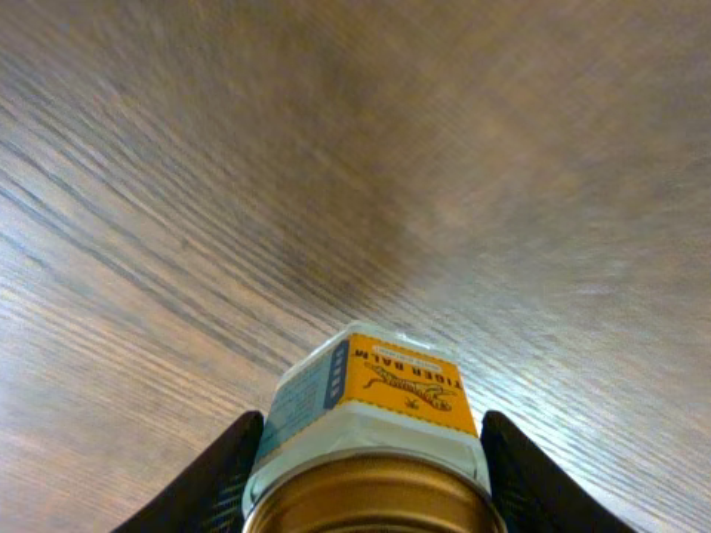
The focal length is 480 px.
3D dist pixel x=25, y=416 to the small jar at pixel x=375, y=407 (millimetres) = 122
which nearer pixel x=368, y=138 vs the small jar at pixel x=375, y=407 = small jar at pixel x=375, y=407
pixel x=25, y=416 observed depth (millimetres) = 144
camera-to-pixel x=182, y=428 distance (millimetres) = 146
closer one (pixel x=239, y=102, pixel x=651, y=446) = pixel x=239, y=102
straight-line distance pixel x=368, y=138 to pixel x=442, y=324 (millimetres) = 55
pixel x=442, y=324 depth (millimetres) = 135
